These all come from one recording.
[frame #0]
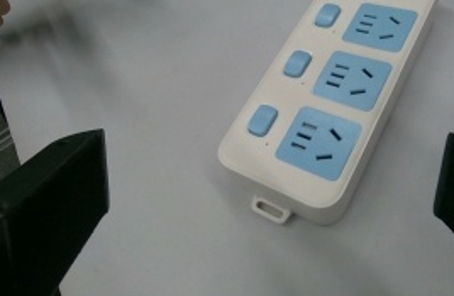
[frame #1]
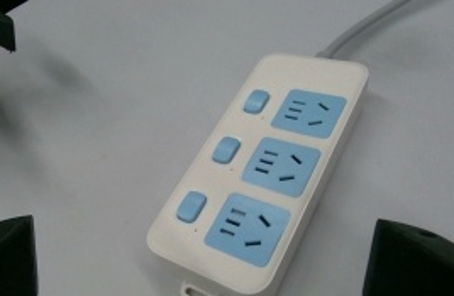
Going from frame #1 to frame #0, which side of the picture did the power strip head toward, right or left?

right

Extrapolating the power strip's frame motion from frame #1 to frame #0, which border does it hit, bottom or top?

top

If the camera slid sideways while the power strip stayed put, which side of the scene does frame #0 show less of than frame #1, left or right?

right

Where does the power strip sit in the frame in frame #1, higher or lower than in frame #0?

lower

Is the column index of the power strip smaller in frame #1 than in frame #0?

yes

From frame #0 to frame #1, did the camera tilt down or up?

up

